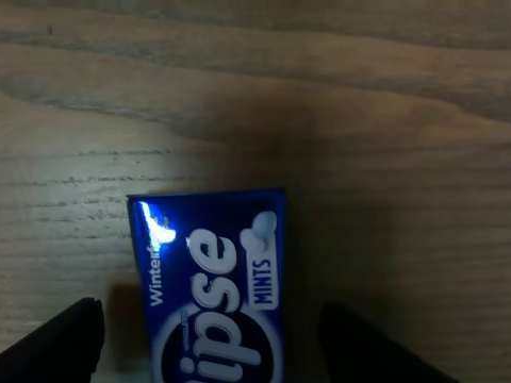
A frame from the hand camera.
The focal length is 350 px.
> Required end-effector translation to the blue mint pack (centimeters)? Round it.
0 cm left / 2 cm up / 1 cm back
